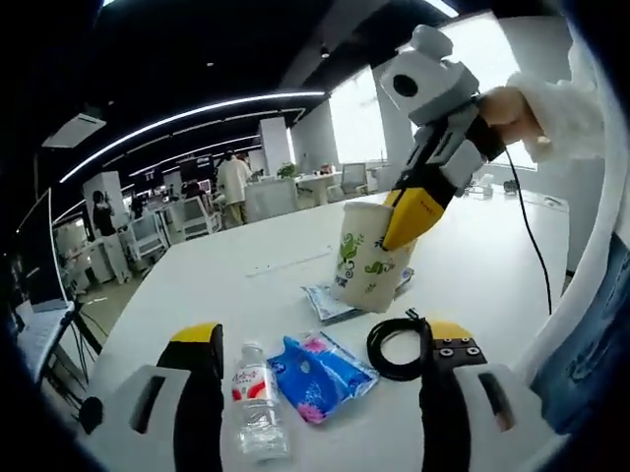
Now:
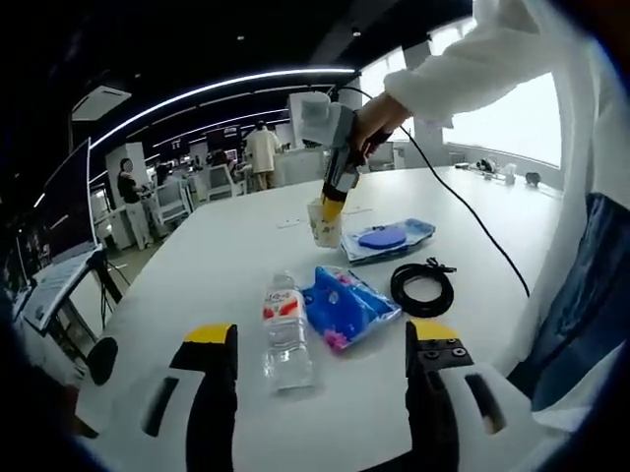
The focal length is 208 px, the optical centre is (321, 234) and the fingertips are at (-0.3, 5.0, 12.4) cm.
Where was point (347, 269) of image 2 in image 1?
[319, 331]
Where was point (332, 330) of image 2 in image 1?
[305, 404]
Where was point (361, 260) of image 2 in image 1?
[334, 317]
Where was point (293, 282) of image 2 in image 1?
[262, 354]
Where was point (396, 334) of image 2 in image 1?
[373, 404]
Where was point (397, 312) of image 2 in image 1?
[372, 383]
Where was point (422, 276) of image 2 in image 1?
[401, 331]
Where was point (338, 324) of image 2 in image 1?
[311, 397]
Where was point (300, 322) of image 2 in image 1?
[269, 404]
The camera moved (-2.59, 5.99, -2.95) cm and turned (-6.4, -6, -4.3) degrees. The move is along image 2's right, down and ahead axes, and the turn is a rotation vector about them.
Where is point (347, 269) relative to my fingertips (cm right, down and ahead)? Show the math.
Same point in image 1: (319, 331)
Lens distortion: too large to triangulate
Estimated depth ≈ 36.0 cm
Right of the camera ≈ 4.6 cm
Down from the camera ≈ 6.3 cm
From the fingertips = (right, down, depth) − fingertips = (4.6, 6.3, 36.0) − (-0.3, 5.0, 12.4) = (4.9, 1.3, 23.6) cm
Between the fingers? no
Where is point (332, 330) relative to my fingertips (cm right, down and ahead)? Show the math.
Same point in image 1: (305, 404)
Lens distortion: too large to triangulate
Estimated depth ≈ 23.6 cm
Right of the camera ≈ 1.3 cm
Down from the camera ≈ 11.9 cm
From the fingertips = (right, down, depth) − fingertips = (1.3, 11.9, 23.6) − (-0.3, 5.0, 12.4) = (1.6, 6.9, 11.2) cm
Between the fingers? no
